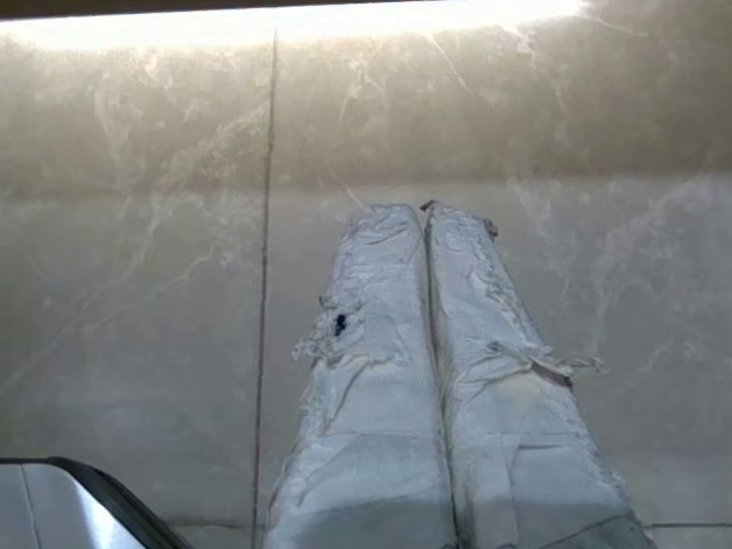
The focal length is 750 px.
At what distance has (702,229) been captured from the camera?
69.5 cm

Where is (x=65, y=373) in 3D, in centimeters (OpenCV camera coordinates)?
(-27.1, 9.0, 67.4)

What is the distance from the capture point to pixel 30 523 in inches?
17.20

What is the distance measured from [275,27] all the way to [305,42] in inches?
1.47

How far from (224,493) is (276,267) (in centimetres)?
20.6

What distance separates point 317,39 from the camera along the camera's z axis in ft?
2.536

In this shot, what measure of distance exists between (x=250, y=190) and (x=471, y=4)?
0.303 meters

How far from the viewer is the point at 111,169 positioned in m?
0.734

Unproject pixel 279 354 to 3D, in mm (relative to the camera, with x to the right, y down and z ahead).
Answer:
(-78, 72, 677)

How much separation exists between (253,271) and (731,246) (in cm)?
43.8

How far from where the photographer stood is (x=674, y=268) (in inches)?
26.99

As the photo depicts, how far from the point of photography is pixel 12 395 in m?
0.668

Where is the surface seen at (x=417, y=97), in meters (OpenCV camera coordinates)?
(0.051, -0.175, 0.750)

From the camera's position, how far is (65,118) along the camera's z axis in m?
0.743

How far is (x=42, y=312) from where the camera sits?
2.277 ft

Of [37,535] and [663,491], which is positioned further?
[663,491]

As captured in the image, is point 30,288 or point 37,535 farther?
point 30,288

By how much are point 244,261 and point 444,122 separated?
238mm

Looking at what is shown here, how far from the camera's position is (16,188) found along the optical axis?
725 mm

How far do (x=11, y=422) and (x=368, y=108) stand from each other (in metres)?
0.440
